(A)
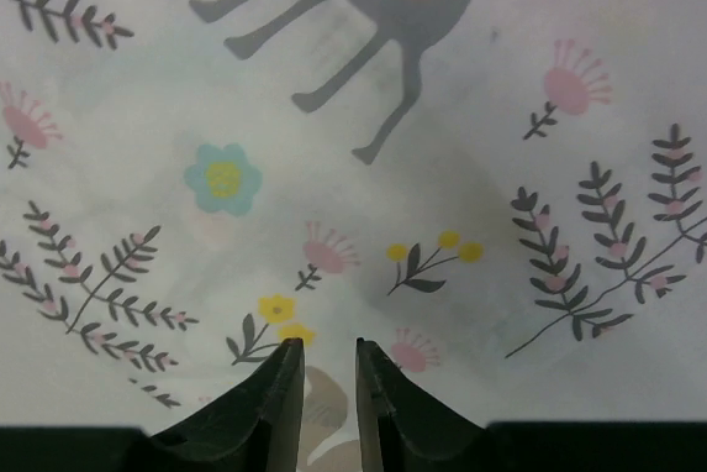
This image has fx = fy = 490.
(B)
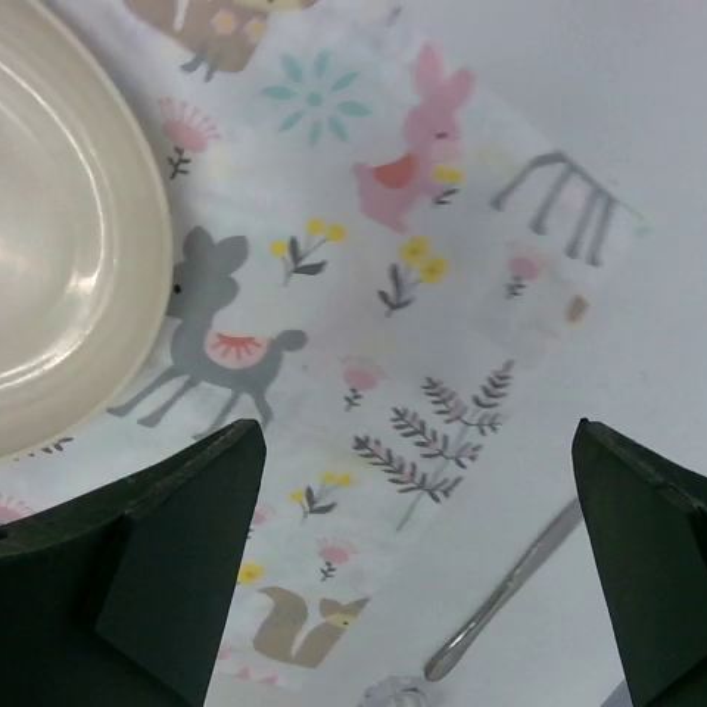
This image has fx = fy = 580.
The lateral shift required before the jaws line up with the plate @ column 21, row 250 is 16 cm to the left.
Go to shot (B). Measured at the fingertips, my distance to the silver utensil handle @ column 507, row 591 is 28 cm.
